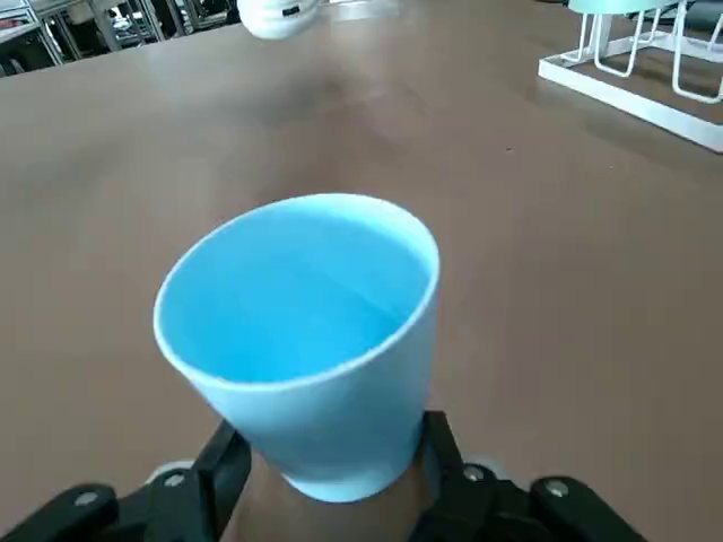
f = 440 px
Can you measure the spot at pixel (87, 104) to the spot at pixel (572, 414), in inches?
29.6 inches

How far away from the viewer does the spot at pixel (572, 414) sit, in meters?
0.162 meters

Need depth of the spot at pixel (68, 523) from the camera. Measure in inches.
3.5 inches

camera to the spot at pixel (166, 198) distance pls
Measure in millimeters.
359 millimeters

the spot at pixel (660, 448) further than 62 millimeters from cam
Yes

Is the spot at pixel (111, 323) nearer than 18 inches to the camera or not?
Yes

